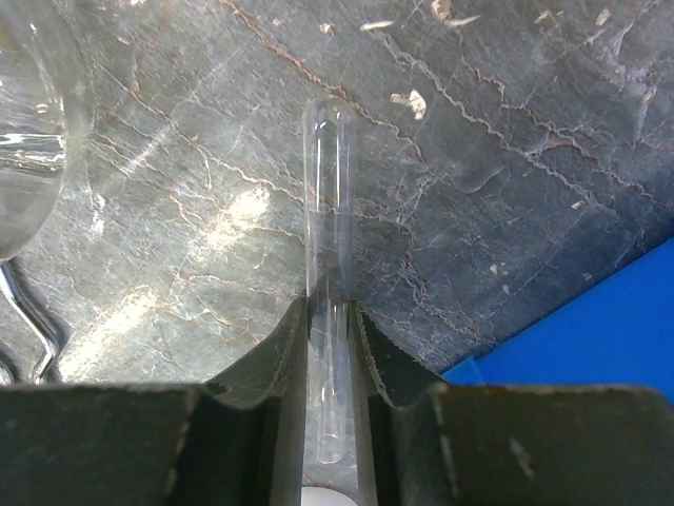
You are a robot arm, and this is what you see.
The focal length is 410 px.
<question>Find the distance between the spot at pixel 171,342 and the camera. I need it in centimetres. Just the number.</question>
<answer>16.1</answer>
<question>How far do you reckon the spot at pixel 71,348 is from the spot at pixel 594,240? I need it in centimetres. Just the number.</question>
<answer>19.9</answer>
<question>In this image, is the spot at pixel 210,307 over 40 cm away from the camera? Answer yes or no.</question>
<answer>No.</answer>
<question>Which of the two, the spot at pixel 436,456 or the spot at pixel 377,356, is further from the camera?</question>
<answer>spot at pixel 377,356</answer>
